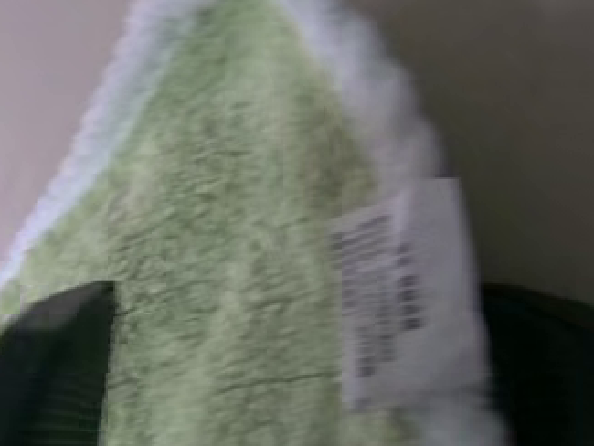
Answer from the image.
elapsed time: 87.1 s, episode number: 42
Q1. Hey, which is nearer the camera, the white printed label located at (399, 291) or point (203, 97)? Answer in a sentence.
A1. The white printed label located at (399, 291) is nearer the lens.

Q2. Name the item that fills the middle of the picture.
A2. It is a fuzzy green cloth with a white edge.

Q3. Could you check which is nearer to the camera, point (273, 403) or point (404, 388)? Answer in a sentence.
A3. Point (404, 388) sits closer.

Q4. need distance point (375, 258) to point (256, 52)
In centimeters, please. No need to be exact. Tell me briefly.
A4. Just about 5 centimeters.

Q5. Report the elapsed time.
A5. The elapsed time is 87.1 s.

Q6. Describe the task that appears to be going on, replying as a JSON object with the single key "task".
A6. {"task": "handling a green cloth with a gripper"}

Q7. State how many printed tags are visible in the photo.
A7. There is one printed tag.

